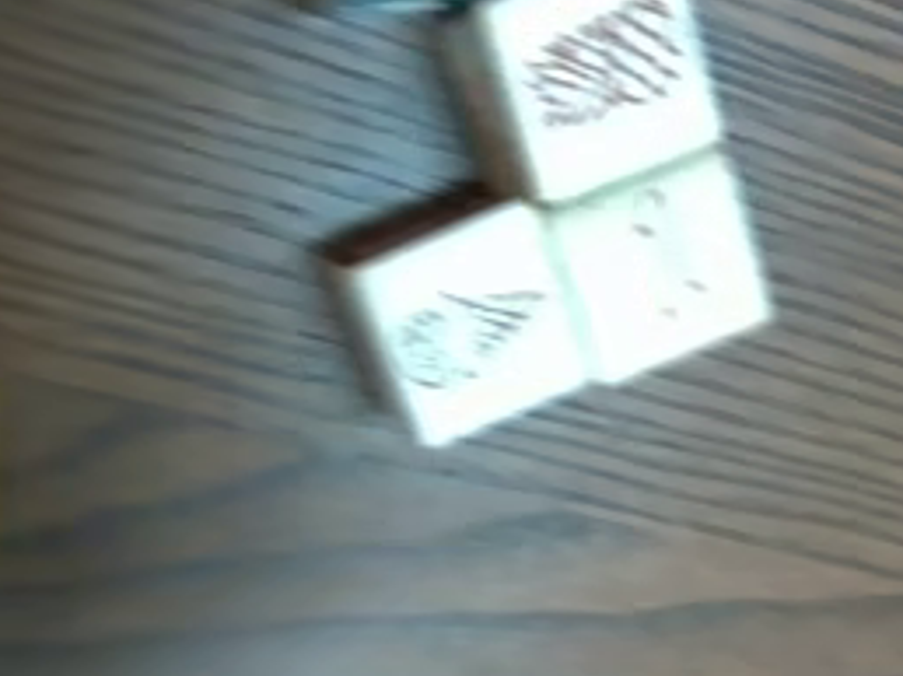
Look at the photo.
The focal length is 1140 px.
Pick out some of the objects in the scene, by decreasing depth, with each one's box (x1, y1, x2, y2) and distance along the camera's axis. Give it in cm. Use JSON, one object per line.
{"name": "white letter block", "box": [550, 151, 770, 385], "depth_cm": 17.5}
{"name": "white letter block", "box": [332, 203, 588, 448], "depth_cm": 17.3}

